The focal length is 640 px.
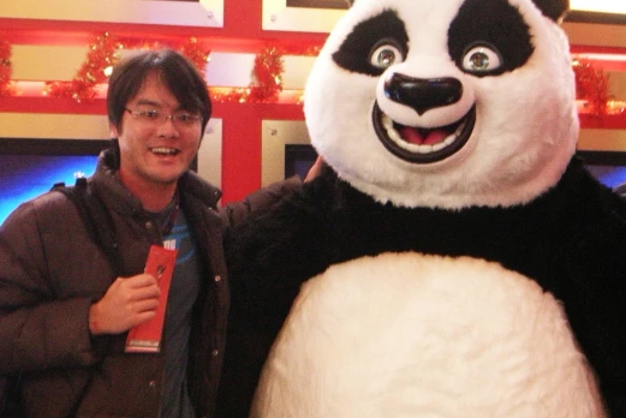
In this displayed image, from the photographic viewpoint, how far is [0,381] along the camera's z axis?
1.28m

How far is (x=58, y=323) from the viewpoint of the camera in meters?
1.22

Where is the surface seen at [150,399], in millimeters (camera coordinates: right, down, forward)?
(-324, 381, 1286)

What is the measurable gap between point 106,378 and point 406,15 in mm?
899

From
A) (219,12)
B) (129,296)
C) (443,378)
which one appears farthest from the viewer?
(219,12)

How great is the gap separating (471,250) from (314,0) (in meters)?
1.51

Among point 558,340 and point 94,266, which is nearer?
point 558,340

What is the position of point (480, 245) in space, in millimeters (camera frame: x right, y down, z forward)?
(275, 60, 1065)

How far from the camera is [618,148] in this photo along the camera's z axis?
2506 millimetres

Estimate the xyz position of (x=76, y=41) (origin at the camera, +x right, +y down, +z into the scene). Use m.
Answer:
(-0.82, -0.58, 2.23)

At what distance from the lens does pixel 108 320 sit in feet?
4.02

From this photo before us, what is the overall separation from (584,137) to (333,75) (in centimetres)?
170

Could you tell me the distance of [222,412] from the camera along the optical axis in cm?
127

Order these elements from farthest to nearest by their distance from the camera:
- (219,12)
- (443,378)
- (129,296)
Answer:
(219,12) → (129,296) → (443,378)

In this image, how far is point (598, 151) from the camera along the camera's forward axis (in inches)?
98.4

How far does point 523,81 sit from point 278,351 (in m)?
0.62

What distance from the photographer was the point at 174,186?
1445mm

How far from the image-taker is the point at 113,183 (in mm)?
1348

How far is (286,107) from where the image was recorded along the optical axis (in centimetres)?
232

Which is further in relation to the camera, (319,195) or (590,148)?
(590,148)

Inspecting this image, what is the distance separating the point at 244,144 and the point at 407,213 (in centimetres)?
128

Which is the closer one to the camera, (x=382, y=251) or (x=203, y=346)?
(x=382, y=251)

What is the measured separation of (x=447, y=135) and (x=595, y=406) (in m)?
0.50
